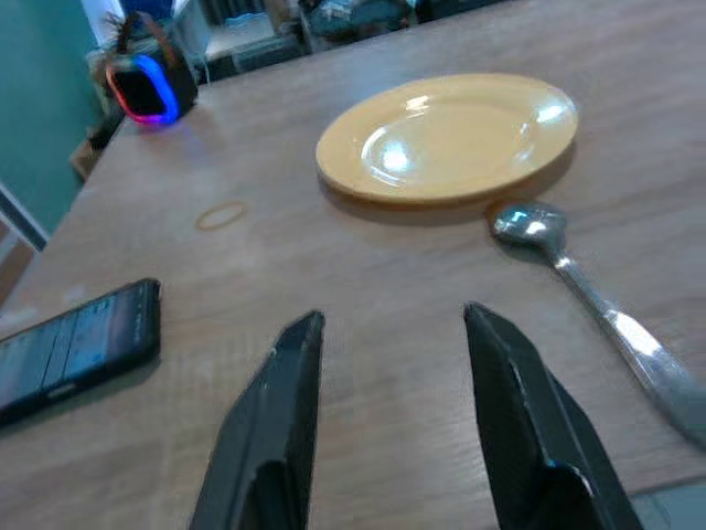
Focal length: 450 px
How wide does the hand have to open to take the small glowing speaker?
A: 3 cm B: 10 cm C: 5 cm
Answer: B
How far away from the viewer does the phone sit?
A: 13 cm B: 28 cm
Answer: B
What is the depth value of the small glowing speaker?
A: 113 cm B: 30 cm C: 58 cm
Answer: C
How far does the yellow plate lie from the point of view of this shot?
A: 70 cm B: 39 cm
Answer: B
